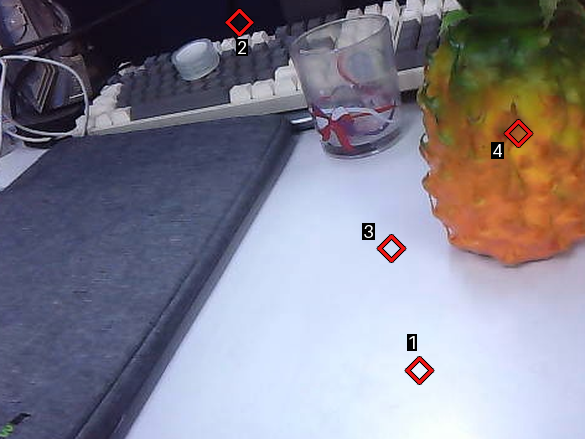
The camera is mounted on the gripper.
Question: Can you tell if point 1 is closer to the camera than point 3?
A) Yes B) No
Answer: A) Yes

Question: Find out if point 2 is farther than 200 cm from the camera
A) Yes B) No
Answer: B) No

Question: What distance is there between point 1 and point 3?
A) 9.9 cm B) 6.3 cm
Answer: A) 9.9 cm

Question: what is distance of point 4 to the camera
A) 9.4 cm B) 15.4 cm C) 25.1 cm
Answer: C) 25.1 cm

